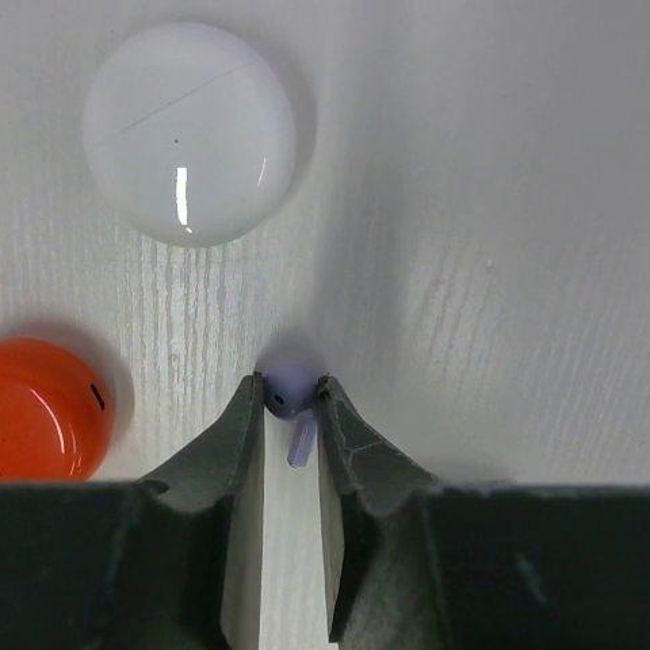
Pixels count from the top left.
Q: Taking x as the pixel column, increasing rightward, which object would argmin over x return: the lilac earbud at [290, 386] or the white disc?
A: The white disc
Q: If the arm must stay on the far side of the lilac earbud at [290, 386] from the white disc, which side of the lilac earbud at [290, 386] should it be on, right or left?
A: Right
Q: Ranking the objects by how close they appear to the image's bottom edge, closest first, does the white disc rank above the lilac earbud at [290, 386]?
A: No
